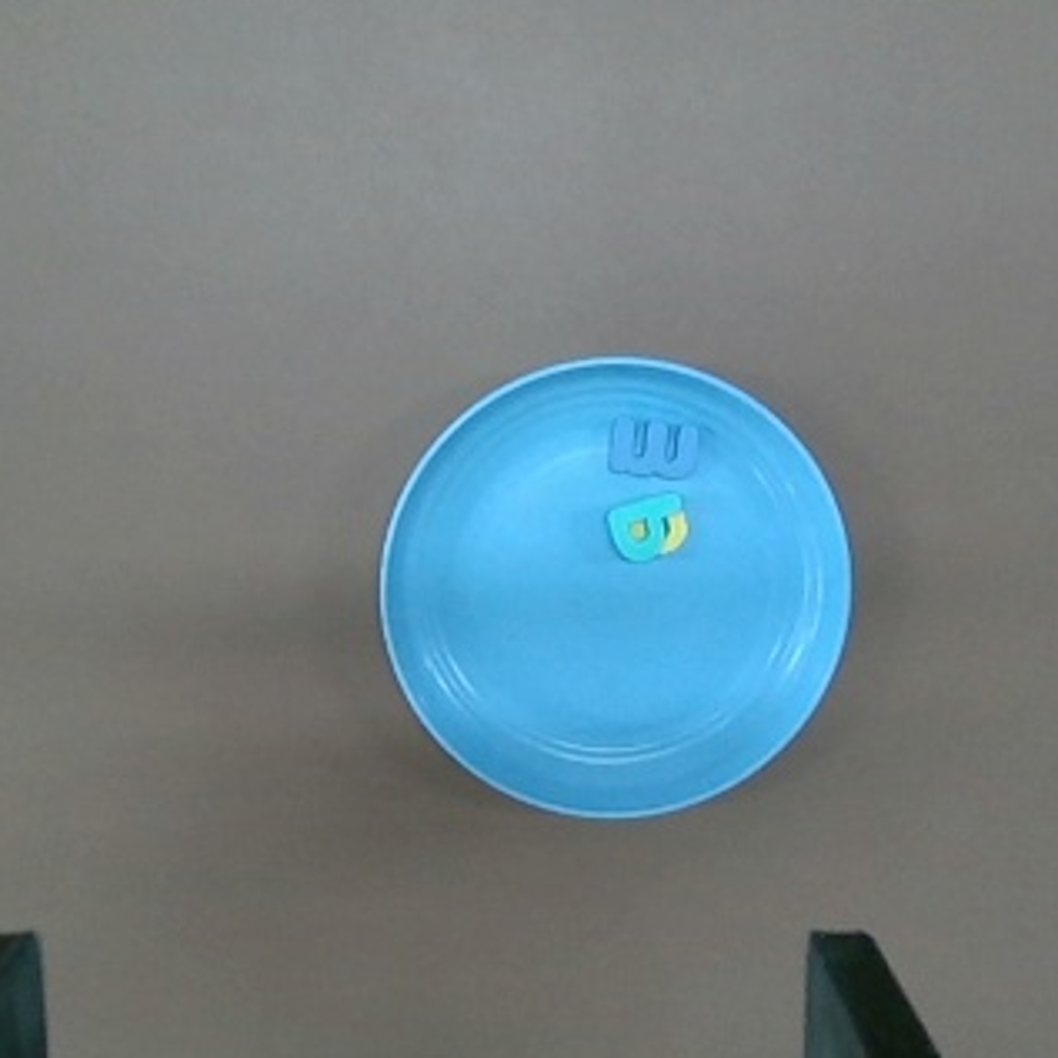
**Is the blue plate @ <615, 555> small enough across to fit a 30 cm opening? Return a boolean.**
true

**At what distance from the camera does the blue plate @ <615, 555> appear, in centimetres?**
56.0 cm

